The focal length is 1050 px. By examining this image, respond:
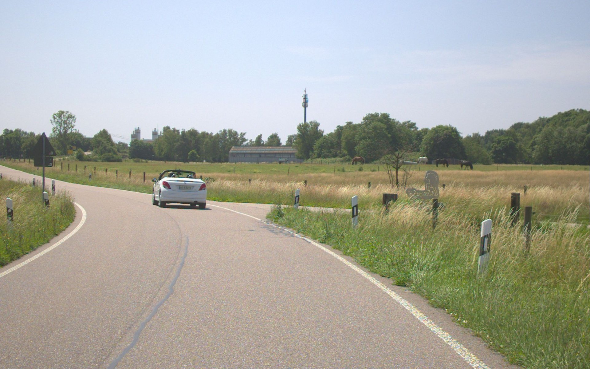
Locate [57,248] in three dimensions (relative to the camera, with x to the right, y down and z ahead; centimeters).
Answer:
(-501, 144, 2241)

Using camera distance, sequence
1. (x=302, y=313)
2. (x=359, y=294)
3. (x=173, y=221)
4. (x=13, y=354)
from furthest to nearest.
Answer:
(x=173, y=221) > (x=359, y=294) > (x=302, y=313) > (x=13, y=354)

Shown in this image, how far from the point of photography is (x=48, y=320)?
38.4 ft

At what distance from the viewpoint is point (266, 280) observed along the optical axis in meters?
15.7

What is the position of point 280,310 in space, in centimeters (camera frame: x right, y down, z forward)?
(-15, 150, 1233)

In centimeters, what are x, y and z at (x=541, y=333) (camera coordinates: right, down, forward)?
(199, 121, 843)

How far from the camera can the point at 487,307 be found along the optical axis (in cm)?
1119

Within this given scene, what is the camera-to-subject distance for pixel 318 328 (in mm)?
10870

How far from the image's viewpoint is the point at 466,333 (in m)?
10.4

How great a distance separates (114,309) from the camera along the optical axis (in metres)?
12.5

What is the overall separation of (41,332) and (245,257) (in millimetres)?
9045

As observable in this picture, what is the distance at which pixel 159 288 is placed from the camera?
14.5 metres

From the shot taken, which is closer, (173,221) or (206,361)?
(206,361)

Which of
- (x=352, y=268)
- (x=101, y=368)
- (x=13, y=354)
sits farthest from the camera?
(x=352, y=268)

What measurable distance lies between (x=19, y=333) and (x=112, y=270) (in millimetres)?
6816

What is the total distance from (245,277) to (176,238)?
9.34 meters

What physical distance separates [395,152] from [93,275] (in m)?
32.1

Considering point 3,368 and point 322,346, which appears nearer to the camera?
point 3,368

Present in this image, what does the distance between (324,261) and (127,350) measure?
10327mm

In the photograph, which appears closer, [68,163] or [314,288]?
[314,288]

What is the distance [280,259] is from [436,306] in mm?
7424

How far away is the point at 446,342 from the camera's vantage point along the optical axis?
996cm

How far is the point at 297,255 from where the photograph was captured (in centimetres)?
2067
